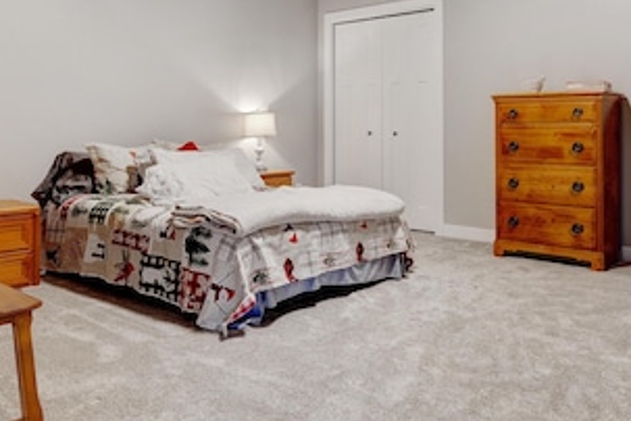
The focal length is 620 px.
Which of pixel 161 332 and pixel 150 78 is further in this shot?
pixel 150 78

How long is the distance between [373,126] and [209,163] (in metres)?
2.25

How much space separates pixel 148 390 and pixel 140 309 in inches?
43.7

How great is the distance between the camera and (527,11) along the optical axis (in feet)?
15.7

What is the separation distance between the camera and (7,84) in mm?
4124

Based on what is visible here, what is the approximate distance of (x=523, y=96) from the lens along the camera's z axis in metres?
4.41

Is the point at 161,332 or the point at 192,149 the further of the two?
the point at 192,149

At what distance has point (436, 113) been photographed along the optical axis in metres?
5.45

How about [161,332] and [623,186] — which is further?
[623,186]

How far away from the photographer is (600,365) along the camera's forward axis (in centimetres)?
254

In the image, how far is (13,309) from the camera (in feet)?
6.24

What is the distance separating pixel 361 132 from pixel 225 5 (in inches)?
69.7

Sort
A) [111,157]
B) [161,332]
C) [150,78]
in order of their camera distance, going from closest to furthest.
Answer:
[161,332]
[111,157]
[150,78]

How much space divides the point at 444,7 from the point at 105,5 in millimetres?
2814

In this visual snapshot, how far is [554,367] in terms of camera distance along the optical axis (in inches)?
99.4

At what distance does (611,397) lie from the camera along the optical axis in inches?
89.0

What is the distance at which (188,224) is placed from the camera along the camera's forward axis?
3.10m

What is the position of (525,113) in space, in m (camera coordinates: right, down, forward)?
(1.52, -0.71, 4.43)

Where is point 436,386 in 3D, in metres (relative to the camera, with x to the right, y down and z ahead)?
(0.44, 0.64, 2.35)

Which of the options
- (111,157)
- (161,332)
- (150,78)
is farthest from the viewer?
(150,78)

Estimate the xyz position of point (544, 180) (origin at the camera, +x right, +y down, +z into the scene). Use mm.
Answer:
(1621, -226, 4385)

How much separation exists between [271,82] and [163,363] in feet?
12.2

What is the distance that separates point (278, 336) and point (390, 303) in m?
0.76
